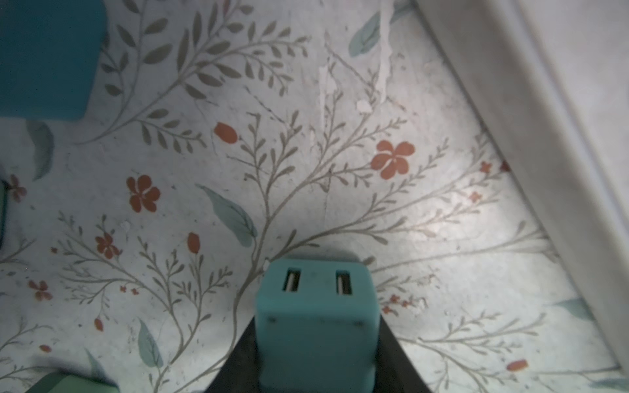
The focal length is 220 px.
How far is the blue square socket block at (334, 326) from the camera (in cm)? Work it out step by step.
True size ≈ 3.8 cm
Edges: (255, 326), (379, 326)
Size in the image = 379 - 255 = 124 px
Depth = focal length × true size / size in the image = 220 × 3.8 / 124 = 6.7 cm
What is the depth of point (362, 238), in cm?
8.8
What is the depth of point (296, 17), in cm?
7.2
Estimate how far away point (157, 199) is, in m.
0.10
